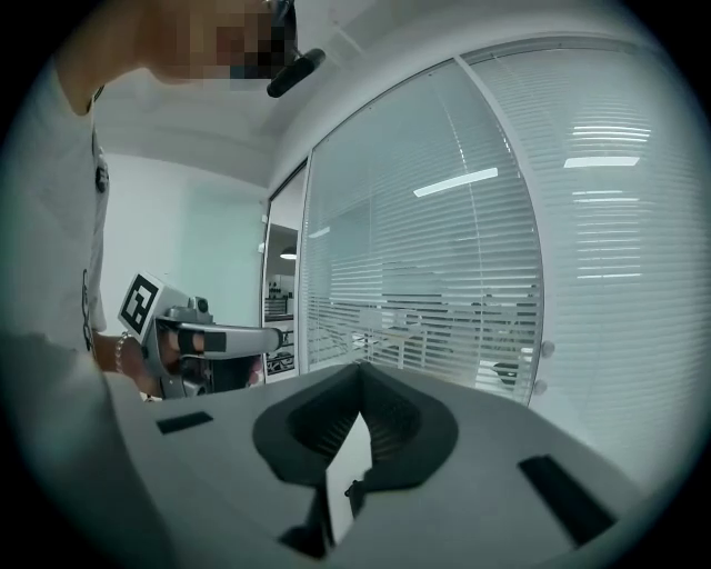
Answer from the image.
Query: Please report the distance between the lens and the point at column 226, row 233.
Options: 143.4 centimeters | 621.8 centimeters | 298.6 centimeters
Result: 143.4 centimeters
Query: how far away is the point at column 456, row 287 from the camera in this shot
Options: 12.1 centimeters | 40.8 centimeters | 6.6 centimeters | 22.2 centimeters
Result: 40.8 centimeters
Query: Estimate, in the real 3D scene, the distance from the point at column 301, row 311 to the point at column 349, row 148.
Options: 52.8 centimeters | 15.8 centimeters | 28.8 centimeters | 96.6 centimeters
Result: 96.6 centimeters
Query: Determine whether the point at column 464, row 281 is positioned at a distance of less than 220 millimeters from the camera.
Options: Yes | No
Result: No
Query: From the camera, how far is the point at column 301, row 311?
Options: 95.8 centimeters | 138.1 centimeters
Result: 95.8 centimeters
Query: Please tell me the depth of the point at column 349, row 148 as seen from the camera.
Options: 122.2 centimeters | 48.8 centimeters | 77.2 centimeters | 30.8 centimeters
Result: 77.2 centimeters
